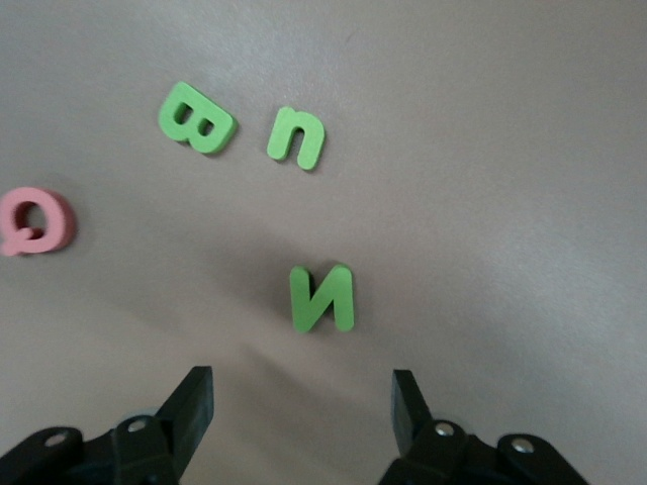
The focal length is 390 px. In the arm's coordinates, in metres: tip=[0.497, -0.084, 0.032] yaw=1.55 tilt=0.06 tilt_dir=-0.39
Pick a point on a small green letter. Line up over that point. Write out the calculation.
Small green letter: at (183, 125)
Going straight down, the gripper lands at: (308, 356)
Offset right in the picture ≈ -0.053 m
Offset up in the picture ≈ 0.116 m
Picture right, in the arm's axes = (cos(yaw), sin(yaw)) = (cos(1.55), sin(1.55)) = (0.021, 1.000)
Picture up, in the arm's axes = (-sin(yaw), cos(yaw)) = (-1.000, 0.021)
Move = offset right · picture right + offset up · picture up = -0.053 · (0.021, 1.000) + 0.116 · (-1.000, 0.021) = (-0.117, -0.051) m
Goal = tip + move = (0.497, -0.084) + (-0.117, -0.051) = (0.380, -0.135) m
Length of the move = √((-0.117)² + (-0.051)²) = 0.128 m
Lined up before moving (within 0.02 m)? 0.128 ≥ 0.02, so no
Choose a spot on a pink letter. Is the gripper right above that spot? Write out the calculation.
Pink letter: at (23, 239)
Going straight down, the gripper lands at: (308, 356)
Offset right in the picture ≈ -0.137 m
Offset up in the picture ≈ 0.064 m
Picture right, in the arm's axes = (cos(yaw), sin(yaw)) = (cos(1.55), sin(1.55)) = (0.021, 1.000)
Picture up, in the arm's axes = (-sin(yaw), cos(yaw)) = (-1.000, 0.021)
Move = offset right · picture right + offset up · picture up = -0.137 · (0.021, 1.000) + 0.064 · (-1.000, 0.021) = (-0.067, -0.136) m
Goal = tip + move = (0.497, -0.084) + (-0.067, -0.136) = (0.430, -0.220) m
Length of the move = √((-0.067)² + (-0.136)²) = 0.152 m
Lined up (within 0.02 m)? 0.152 ≥ 0.02, so no
